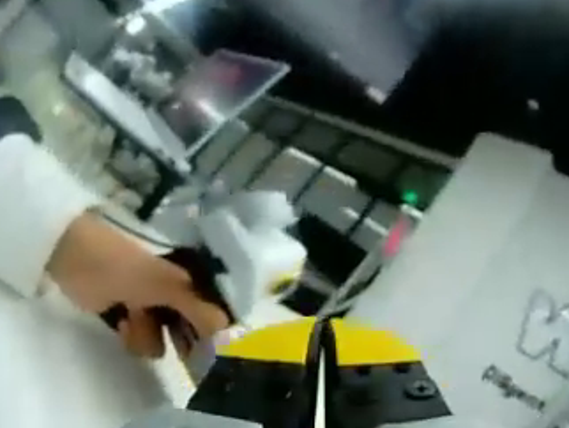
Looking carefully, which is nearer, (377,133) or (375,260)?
(375,260)

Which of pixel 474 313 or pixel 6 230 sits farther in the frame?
pixel 474 313

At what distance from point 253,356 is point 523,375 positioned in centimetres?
264.6

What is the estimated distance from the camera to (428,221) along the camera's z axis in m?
2.91

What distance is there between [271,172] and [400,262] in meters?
2.58

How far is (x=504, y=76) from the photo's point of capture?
7.893 ft

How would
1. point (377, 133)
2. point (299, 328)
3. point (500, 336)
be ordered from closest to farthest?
point (299, 328), point (500, 336), point (377, 133)

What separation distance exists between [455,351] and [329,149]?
299.8 cm

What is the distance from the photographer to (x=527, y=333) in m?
2.06

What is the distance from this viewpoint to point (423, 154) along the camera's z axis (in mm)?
3754

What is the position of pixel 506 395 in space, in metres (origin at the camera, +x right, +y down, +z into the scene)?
(1.401, 1.277, 1.955)

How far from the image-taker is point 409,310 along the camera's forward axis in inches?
104.88

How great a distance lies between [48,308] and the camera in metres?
0.24

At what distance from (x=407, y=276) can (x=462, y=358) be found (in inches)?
31.32

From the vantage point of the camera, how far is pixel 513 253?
2.38 metres

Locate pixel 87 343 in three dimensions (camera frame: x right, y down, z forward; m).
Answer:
(-0.149, 0.105, 0.247)

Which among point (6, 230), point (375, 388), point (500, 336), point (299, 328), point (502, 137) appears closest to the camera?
point (375, 388)

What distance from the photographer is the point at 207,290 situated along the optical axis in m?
0.22

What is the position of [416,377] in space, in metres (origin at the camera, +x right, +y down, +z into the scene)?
(0.031, 0.041, 0.082)

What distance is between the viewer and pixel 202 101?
678 mm

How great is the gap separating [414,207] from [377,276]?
101.4 centimetres

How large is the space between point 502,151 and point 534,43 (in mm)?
1050
